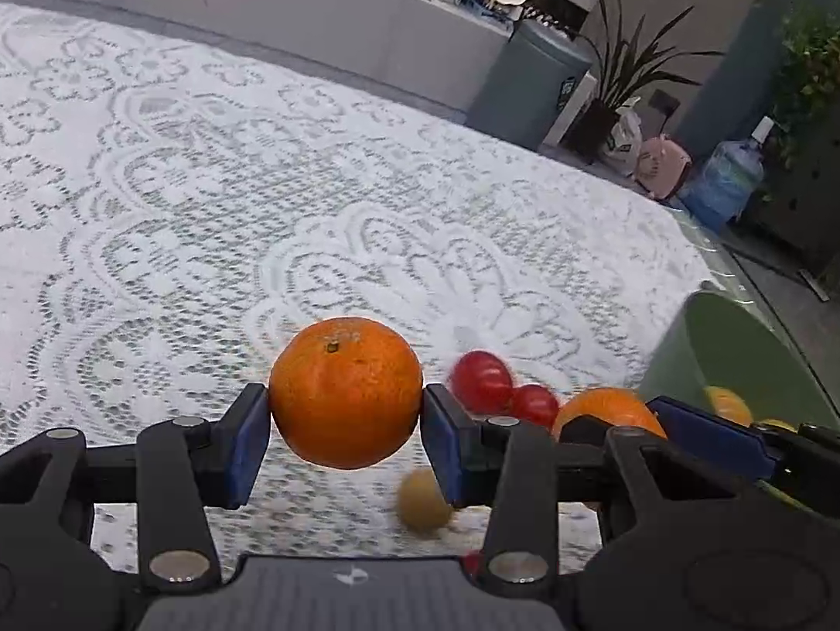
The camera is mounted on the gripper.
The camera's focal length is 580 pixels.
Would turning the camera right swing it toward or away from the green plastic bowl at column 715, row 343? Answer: toward
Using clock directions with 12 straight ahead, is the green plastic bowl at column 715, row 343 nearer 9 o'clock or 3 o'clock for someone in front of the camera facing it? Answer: 9 o'clock
